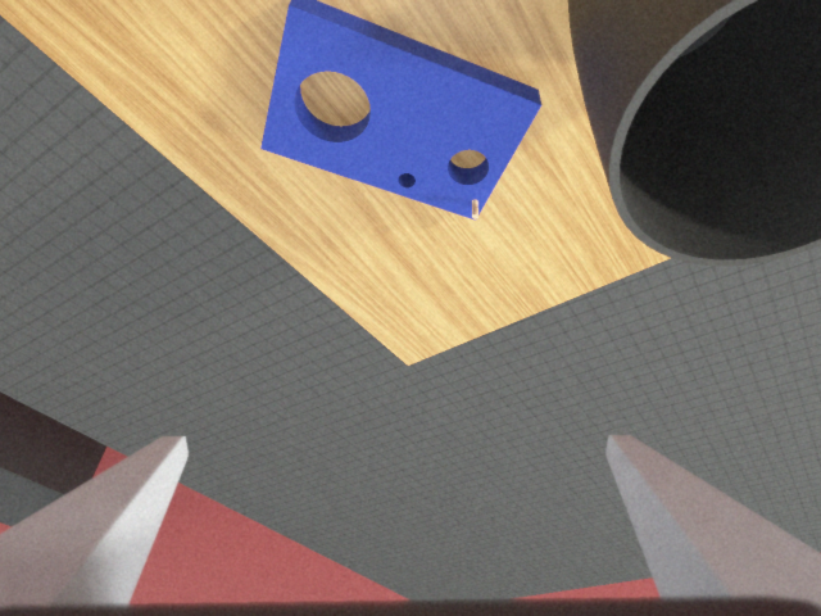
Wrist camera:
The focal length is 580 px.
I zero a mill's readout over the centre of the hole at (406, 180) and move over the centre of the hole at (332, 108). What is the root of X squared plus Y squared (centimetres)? 7.5 cm
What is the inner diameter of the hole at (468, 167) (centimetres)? 3.0 cm
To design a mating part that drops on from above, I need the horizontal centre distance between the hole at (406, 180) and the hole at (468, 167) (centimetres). 4.7 cm
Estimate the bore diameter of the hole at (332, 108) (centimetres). 5.2 cm
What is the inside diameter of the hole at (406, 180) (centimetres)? 1.3 cm
